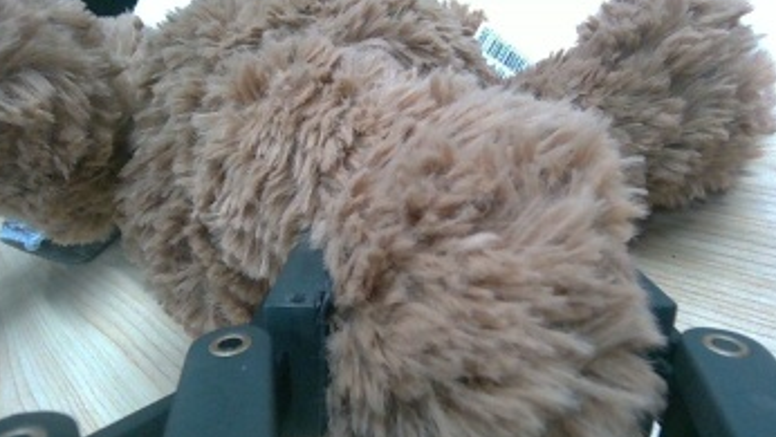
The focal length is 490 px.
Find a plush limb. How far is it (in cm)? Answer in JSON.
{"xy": [669, 68], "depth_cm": 13.7}
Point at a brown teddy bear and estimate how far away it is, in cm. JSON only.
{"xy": [308, 110], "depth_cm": 9.5}
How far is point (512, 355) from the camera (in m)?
0.06
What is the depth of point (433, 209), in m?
0.07
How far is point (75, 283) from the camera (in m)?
0.32
